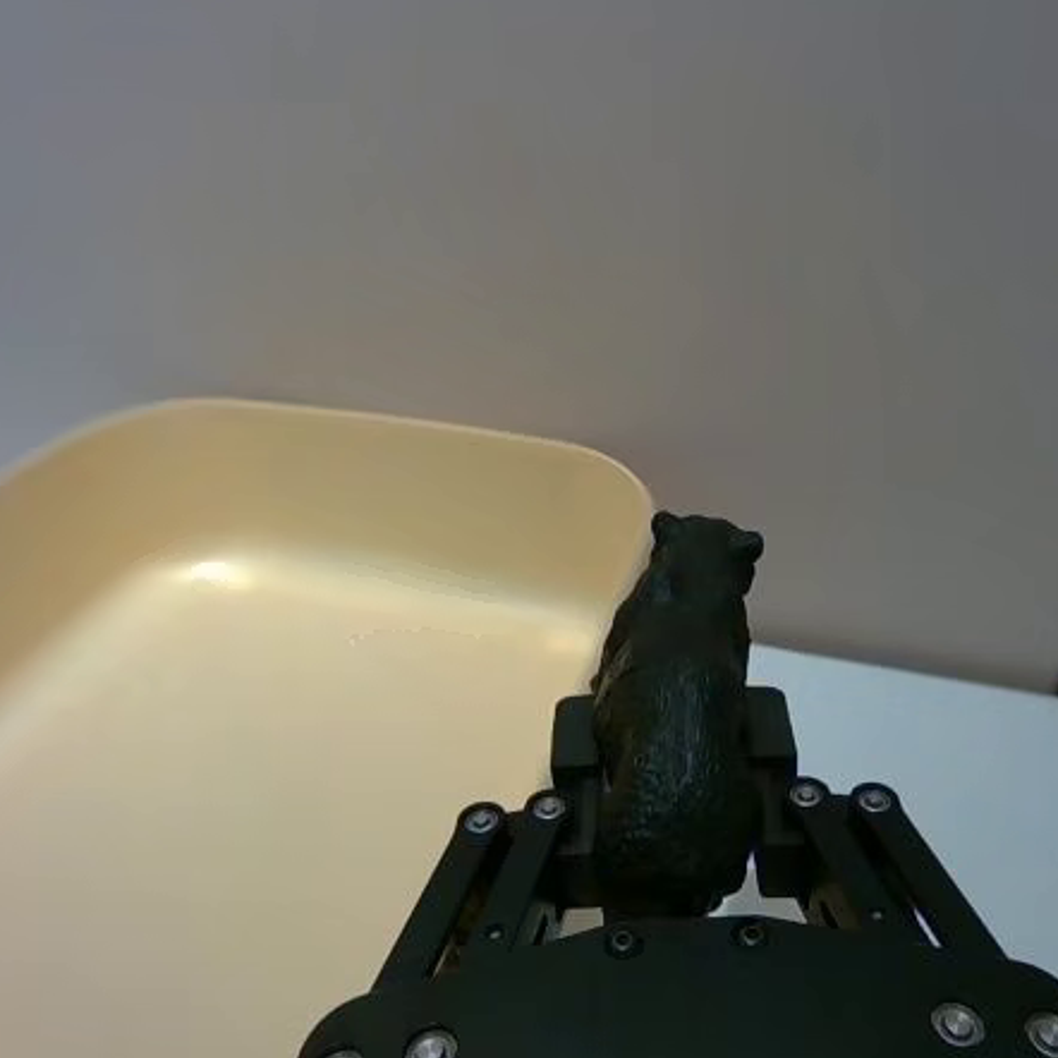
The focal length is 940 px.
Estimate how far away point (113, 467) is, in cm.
39.4
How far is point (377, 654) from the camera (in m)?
0.39
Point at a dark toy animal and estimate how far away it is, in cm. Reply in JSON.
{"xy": [669, 685], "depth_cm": 15.7}
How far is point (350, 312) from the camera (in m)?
0.37
